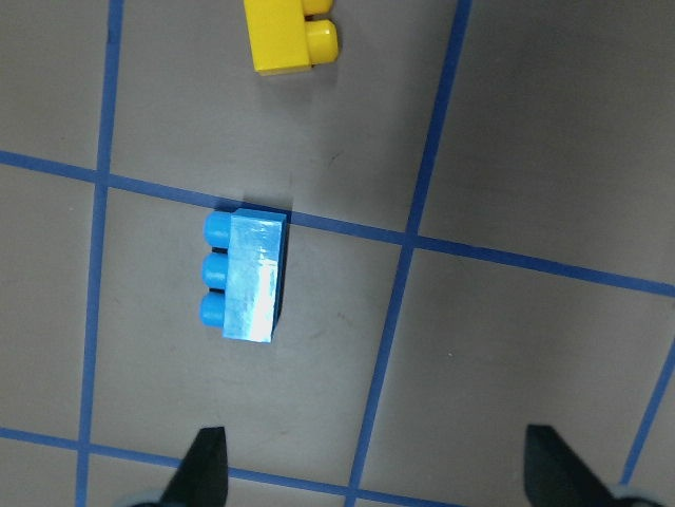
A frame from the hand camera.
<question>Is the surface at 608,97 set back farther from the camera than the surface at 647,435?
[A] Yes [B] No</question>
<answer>[B]</answer>
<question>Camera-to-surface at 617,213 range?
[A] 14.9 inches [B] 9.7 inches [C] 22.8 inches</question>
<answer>[A]</answer>
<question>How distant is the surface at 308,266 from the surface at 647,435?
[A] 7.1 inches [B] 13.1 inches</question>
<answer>[B]</answer>
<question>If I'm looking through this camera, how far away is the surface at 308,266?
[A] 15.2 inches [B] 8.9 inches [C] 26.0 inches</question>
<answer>[A]</answer>
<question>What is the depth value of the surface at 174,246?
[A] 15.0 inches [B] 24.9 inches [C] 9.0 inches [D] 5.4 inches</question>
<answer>[A]</answer>
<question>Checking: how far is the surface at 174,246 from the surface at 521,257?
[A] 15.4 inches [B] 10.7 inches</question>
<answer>[B]</answer>
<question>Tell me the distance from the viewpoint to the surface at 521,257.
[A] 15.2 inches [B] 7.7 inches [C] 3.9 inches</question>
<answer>[A]</answer>
